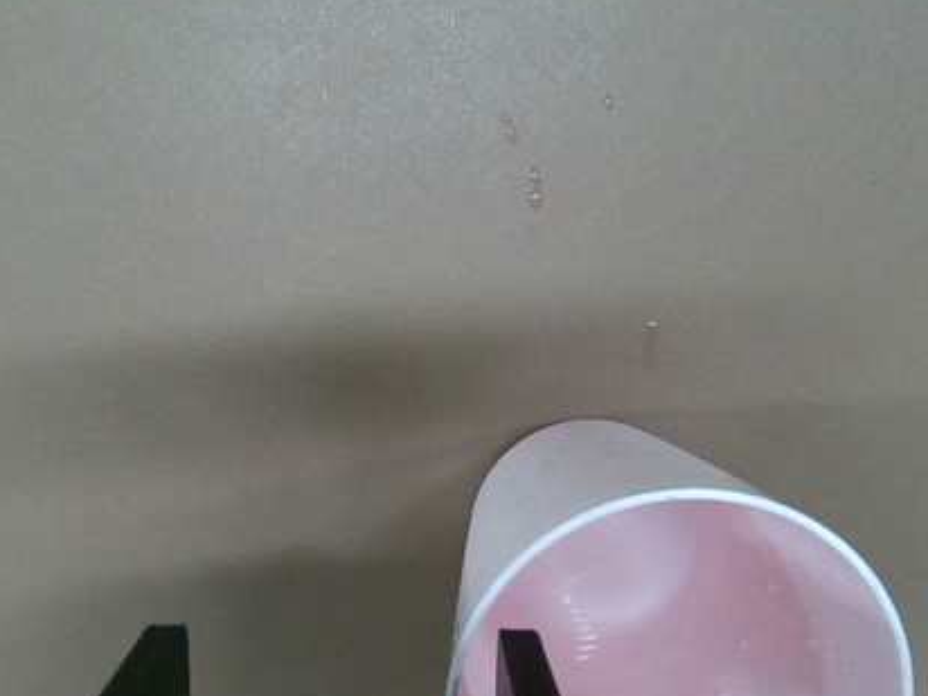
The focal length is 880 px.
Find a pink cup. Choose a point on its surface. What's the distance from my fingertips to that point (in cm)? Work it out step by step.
Where the fingertips would meet: pixel (341, 673), depth: about 16.4 cm
Pink cup: pixel (708, 620), depth: about 20.4 cm
Ahead = object depth - fingertip depth = 20.4 - 16.4 = 4.0 cm
Right of the fingertips: about 8.3 cm
Down from the fingertips: about 0.3 cm
Straight-line distance = sqrt(ahead^2 + right^2 + down^2) = sqrt(4.0^2 + 8.3^2 + 0.3^2) = 9.2 cm
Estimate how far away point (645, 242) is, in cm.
20.7
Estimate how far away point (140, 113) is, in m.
0.201
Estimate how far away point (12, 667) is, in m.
0.228
